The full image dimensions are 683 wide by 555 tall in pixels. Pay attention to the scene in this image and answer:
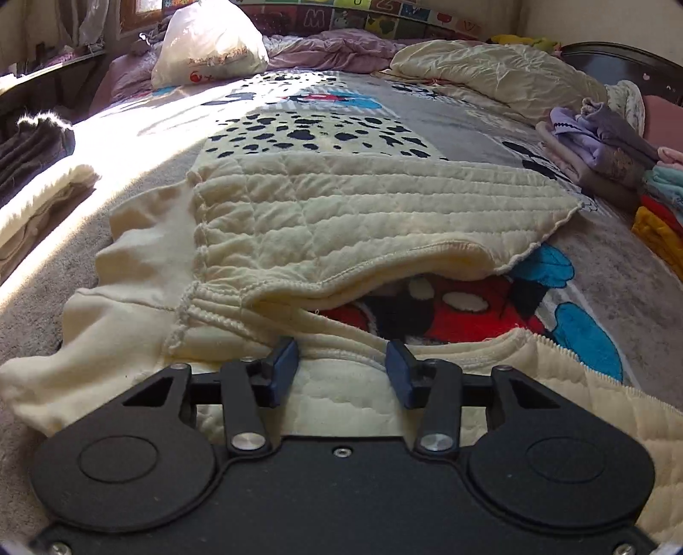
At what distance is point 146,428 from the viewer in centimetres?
5.5

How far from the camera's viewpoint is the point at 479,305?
0.611ft

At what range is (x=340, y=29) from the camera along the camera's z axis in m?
1.224

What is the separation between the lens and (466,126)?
0.592 metres

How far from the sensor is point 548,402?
0.067 m

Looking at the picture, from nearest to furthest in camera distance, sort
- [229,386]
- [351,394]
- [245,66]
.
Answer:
[229,386], [351,394], [245,66]

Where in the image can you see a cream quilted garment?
(342, 214)

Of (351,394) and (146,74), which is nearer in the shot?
(351,394)

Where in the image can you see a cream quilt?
(500, 73)

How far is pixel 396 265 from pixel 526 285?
10.8 cm

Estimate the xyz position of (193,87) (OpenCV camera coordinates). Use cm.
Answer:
(-42.8, -53.6, 72.2)

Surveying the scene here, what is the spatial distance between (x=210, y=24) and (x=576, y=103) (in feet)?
4.019

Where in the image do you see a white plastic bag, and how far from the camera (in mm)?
(209,43), 751 mm

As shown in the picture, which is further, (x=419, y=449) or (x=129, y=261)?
(x=129, y=261)

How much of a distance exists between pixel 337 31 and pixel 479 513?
5.241 ft

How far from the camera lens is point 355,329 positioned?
0.474 feet

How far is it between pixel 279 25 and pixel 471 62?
945mm

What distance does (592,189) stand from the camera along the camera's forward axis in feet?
1.331

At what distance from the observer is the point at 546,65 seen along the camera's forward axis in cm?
72.8

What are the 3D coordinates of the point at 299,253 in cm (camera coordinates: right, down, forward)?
(-2.5, -1.2, 18.2)

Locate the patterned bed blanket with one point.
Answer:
(619, 265)
